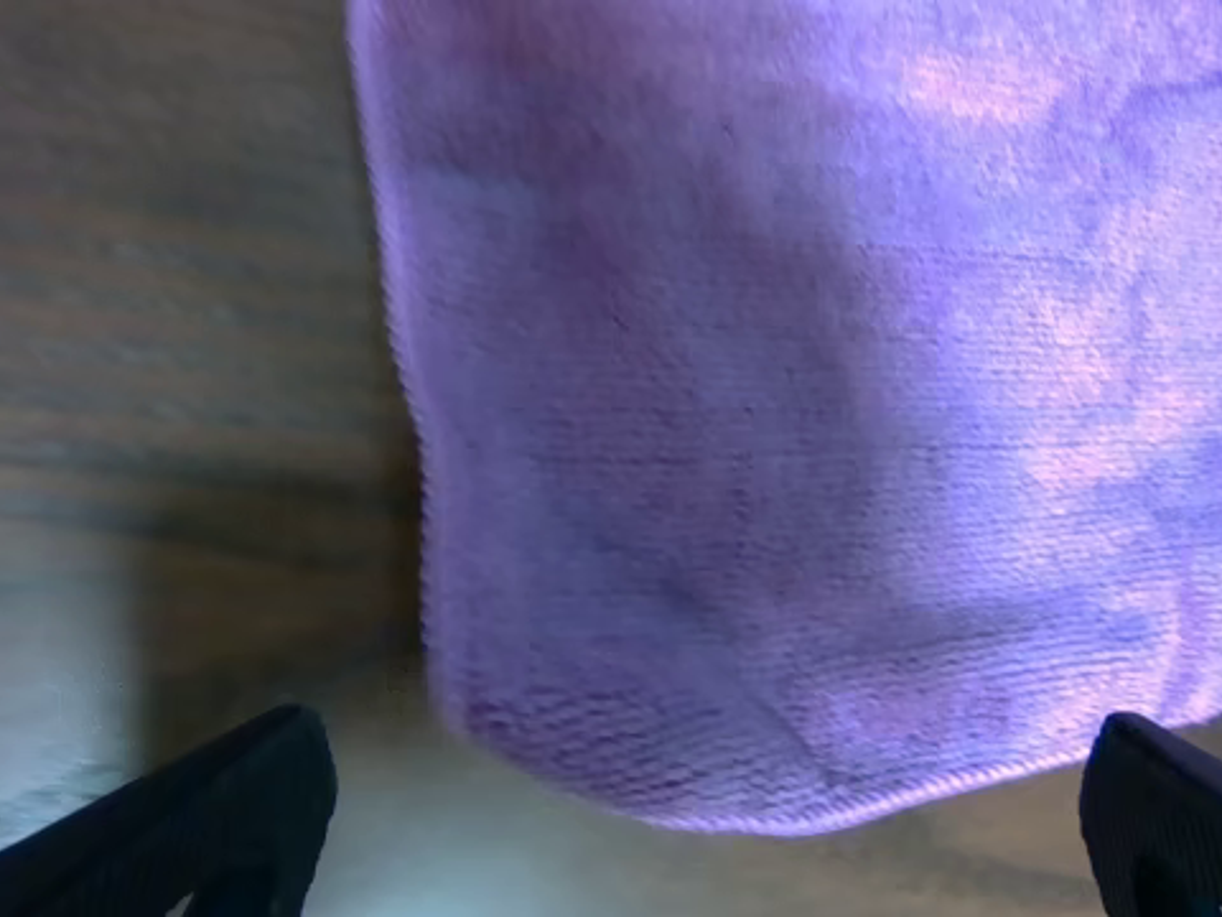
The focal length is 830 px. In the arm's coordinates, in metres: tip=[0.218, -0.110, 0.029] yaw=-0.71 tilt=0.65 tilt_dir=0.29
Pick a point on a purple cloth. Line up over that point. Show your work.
Purple cloth: pixel (950, 317)
Going straight down, the gripper lands at: (610, 699)
Error right in the picture: about 0.067 m
Error up in the picture: about 0.067 m
Picture right, in the arm's axes = (cos(yaw), sin(yaw)) = (cos(-0.71), sin(-0.71)) = (0.758, -0.652)
Picture up, in the arm's axes = (-sin(yaw), cos(yaw)) = (0.652, 0.758)
Move = error right * picture right + error up * picture up = 0.067 * (0.758, -0.652) + 0.067 * (0.652, 0.758) = (0.094, 0.007) m
Target = tip + move = (0.218, -0.110) + (0.094, 0.007) = (0.312, -0.103) m
Distance to move = sqrt(0.094^2 + 0.007^2) = 0.094 m
Lined up to begin with (within 0.02 m)? 0.094 >= 0.02, so no
